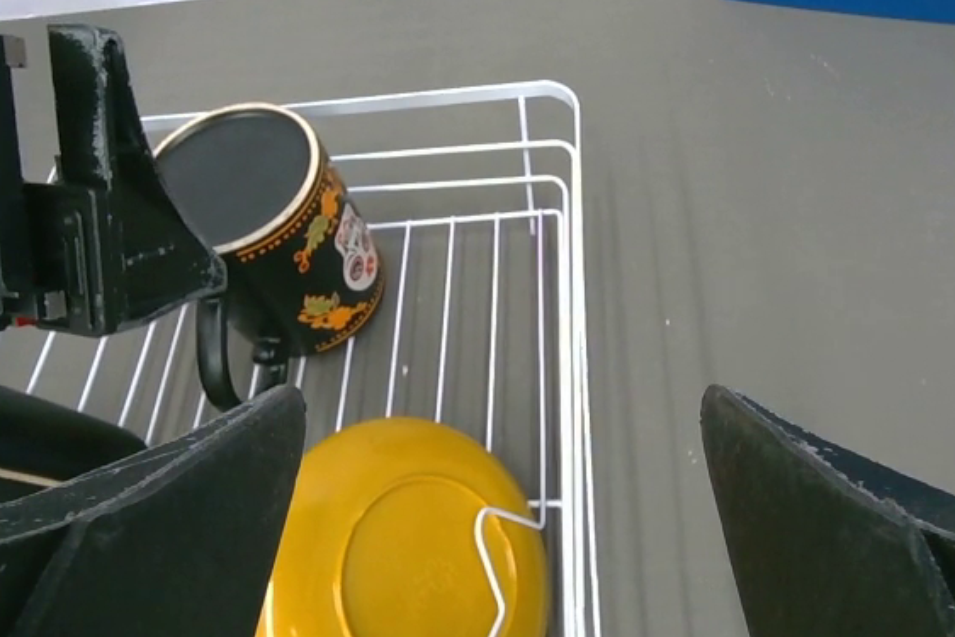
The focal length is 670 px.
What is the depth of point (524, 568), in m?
0.308
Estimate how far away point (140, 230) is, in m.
0.241
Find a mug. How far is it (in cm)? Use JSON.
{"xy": [252, 180], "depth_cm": 33.7}
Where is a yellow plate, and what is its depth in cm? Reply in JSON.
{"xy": [379, 605], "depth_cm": 26.3}
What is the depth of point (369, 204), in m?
0.492
